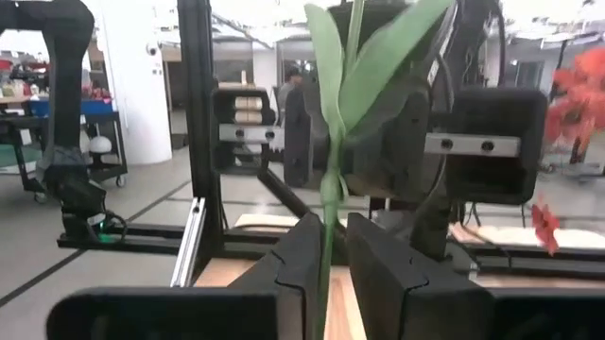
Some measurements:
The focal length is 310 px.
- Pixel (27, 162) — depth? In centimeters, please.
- 296.7 centimeters
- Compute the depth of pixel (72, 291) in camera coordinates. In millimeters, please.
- 1668 millimeters
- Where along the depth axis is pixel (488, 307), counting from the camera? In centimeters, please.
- 3.7 centimeters
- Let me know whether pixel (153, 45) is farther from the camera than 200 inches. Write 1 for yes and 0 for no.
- 0
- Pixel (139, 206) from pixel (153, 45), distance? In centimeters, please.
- 182.7 centimeters
